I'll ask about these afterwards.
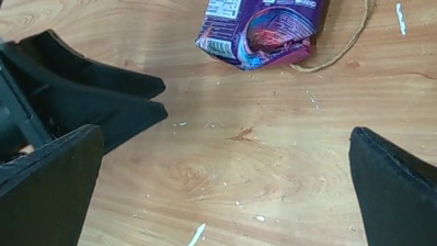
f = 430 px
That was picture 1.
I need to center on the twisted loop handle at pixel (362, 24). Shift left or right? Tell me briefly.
right

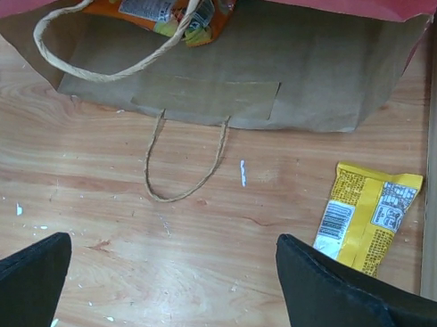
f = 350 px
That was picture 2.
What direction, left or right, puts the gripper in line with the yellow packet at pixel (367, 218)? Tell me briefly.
Right for the yellow packet at pixel (367, 218).

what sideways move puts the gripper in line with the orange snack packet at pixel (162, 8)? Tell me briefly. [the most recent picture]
Should be 1.8cm to the left.

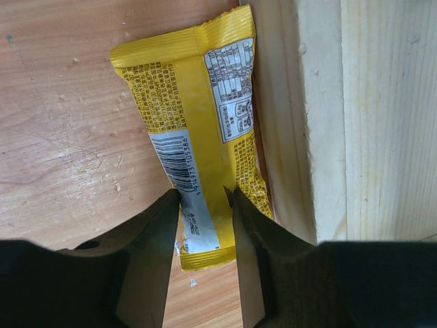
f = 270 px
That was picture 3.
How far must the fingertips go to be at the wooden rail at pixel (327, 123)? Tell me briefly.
It's 7.7cm.

